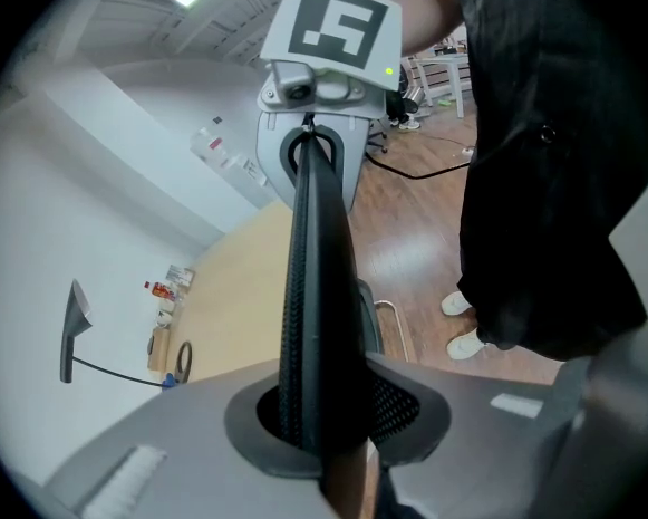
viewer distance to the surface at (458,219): 95.5 centimeters.
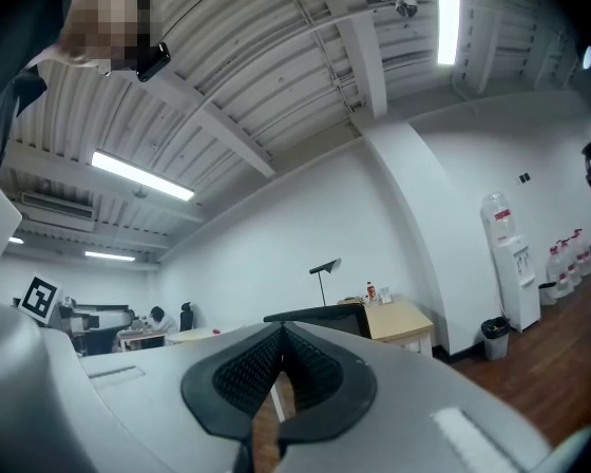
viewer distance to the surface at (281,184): 238.4 centimeters.
